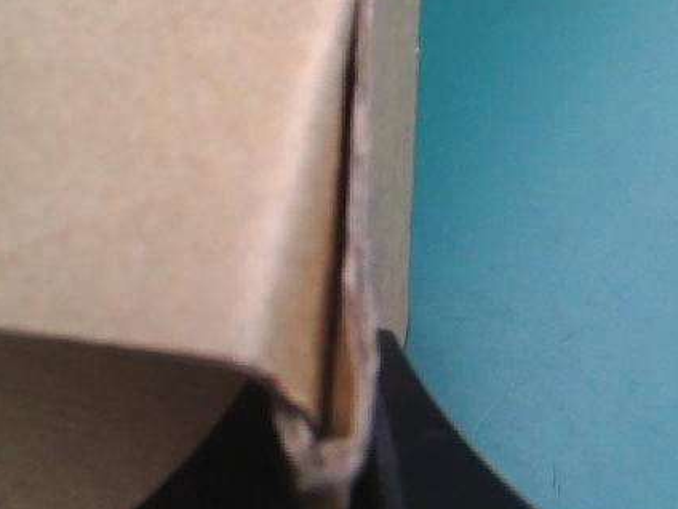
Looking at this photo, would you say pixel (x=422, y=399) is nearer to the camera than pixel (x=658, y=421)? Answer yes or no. yes
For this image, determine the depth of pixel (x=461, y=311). 26.2 cm
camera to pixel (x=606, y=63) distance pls 29.1 cm
